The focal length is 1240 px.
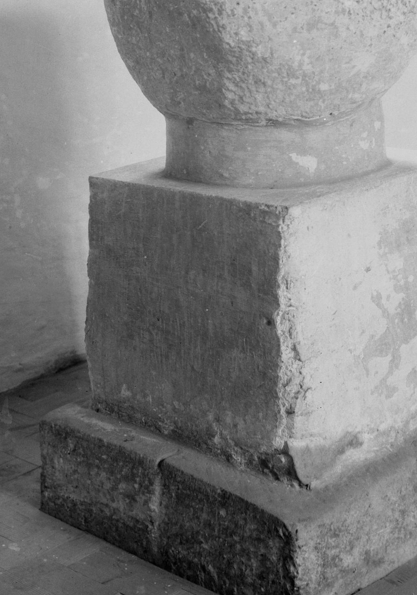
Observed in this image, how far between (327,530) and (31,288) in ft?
5.18

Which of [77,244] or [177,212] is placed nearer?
[177,212]

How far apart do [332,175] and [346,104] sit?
0.16 meters

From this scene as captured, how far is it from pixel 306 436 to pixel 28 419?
126cm

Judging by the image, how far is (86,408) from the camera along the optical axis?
2916 millimetres

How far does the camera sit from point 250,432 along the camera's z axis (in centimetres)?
252

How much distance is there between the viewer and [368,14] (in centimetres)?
237

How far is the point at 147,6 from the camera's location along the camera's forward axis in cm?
241

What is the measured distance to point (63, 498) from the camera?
9.49ft

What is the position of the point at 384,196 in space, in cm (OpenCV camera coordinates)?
(36, -21, 255)

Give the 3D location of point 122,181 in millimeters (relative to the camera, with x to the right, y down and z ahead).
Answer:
(-185, -249, 2679)

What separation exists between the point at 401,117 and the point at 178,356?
252cm

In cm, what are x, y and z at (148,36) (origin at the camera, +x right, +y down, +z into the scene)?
(-12, -51, 245)

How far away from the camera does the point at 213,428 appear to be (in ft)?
8.56

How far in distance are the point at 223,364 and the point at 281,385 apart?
16cm

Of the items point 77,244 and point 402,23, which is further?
point 77,244

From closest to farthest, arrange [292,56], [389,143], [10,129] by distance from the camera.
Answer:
[292,56], [10,129], [389,143]

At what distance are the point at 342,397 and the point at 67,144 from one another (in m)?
1.55

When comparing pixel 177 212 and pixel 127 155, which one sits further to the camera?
pixel 127 155

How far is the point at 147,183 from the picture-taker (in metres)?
2.64

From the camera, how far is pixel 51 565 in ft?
8.89

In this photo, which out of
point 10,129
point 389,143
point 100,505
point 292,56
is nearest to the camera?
point 292,56

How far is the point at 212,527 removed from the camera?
2.55 meters
